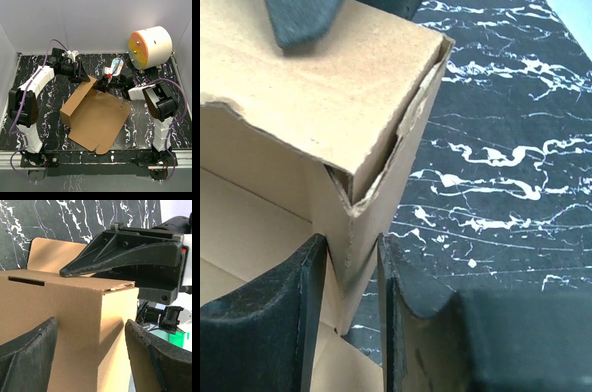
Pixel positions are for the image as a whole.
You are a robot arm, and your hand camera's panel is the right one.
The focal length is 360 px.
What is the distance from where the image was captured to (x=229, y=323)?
0.137 ft

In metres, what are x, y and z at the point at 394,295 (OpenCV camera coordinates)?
(0.000, 0.024, 0.086)

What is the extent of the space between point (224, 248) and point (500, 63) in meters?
0.383

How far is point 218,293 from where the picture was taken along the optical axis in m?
0.221

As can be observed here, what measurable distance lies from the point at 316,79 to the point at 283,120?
1.5 centimetres

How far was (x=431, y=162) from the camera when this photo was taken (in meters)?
0.329

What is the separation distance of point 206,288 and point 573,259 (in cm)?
27.9

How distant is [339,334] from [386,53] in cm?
18.3

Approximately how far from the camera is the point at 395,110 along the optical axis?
0.085m

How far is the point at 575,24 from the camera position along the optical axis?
53.8 centimetres

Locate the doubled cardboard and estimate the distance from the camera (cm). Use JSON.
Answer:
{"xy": [241, 58], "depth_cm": 8.6}

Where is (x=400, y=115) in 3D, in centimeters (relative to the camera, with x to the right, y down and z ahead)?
(0.1, -2.0, 8.8)

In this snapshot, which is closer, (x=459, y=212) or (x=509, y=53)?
(x=459, y=212)

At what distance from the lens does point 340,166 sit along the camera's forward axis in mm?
73

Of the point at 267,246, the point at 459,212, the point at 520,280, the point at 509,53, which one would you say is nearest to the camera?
the point at 267,246

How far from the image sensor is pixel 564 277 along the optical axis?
287mm

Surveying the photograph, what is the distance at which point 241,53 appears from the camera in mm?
87

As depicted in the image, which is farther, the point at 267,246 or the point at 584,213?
the point at 584,213
